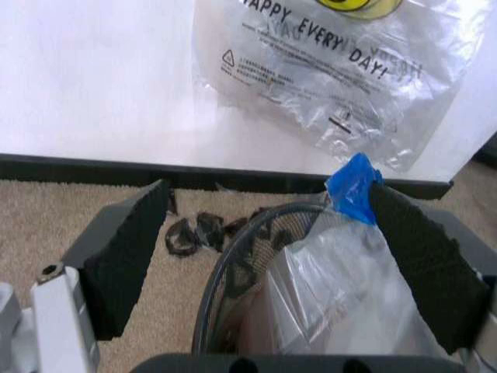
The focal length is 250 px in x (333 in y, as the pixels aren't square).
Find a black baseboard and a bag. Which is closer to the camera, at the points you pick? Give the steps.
Black baseboard: pixel (16, 167), depth ≈ 45.9 cm
Bag: pixel (365, 73), depth ≈ 35.0 cm
Compare the depths: 35.0 < 45.9
Answer: bag
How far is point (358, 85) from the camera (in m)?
0.359
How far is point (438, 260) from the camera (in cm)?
8.4
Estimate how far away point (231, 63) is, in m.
0.344
